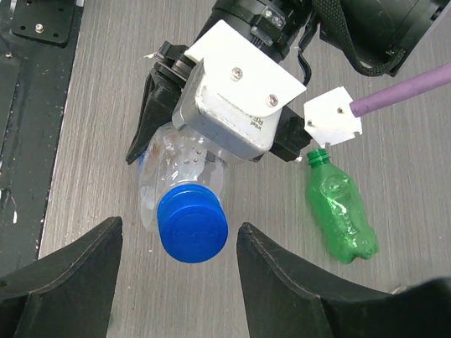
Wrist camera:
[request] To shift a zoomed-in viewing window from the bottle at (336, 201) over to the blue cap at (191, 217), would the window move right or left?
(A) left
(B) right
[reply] (A)
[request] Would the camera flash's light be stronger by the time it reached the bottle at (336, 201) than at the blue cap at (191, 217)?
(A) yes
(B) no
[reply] (B)
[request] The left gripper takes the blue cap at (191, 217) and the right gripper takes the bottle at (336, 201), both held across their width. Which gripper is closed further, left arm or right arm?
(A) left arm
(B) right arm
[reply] (A)
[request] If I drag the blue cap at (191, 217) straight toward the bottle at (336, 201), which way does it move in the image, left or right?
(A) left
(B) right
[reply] (B)
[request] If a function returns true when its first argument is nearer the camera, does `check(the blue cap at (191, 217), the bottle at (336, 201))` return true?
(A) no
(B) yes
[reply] (B)
